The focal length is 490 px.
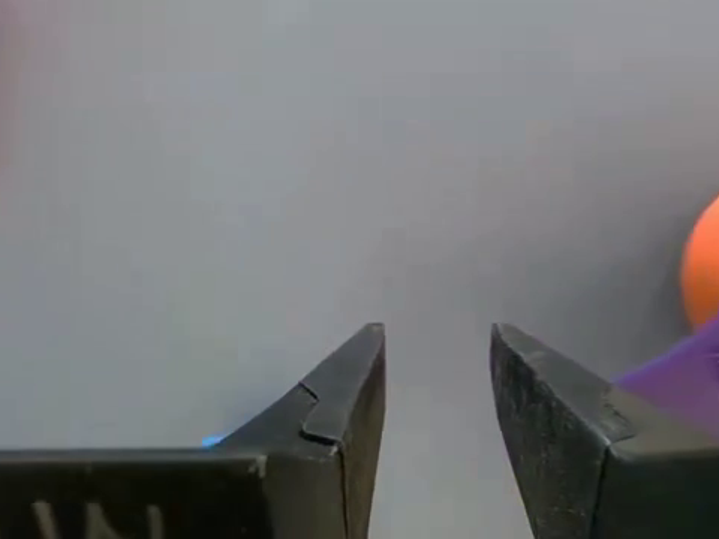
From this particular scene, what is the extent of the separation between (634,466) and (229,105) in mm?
215

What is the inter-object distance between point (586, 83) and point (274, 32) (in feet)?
0.439

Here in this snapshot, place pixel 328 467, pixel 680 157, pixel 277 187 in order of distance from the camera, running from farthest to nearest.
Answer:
pixel 277 187 → pixel 680 157 → pixel 328 467

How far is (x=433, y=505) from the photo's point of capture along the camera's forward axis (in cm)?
20.8

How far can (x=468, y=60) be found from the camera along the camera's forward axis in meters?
0.196

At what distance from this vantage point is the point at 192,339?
0.762 ft

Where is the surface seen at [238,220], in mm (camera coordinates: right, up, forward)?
(-53, 22, 224)

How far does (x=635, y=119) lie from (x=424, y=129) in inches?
3.31

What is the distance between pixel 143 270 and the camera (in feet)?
0.776

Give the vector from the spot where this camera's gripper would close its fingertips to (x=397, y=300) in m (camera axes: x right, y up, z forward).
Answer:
(-0.004, 0.006, 0.101)

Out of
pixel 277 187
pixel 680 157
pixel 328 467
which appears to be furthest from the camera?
pixel 277 187

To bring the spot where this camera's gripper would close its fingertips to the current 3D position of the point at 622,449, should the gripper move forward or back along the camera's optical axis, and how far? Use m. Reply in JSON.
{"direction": "back", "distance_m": 0.054}

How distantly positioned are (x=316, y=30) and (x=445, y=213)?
97 millimetres

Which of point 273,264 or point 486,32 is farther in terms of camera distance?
point 273,264

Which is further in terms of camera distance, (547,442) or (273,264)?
(273,264)

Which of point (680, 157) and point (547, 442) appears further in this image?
point (680, 157)

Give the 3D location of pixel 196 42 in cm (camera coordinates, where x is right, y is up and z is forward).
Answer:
(-7.2, 10.2, 22.5)

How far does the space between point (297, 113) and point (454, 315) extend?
0.364 ft

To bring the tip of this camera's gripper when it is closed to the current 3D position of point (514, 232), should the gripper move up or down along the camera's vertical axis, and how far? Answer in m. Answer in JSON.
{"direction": "up", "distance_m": 0.034}

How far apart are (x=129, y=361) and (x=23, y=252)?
7.7 cm

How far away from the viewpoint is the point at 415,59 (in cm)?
20.1

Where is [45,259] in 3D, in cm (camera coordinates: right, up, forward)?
(-15.1, 0.5, 24.9)

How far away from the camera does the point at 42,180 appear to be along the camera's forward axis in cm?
24.7

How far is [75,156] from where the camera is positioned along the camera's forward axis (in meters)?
0.242

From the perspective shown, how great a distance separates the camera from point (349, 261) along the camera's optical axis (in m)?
0.212

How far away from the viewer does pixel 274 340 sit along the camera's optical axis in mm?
222

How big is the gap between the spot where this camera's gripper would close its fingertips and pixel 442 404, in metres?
0.106
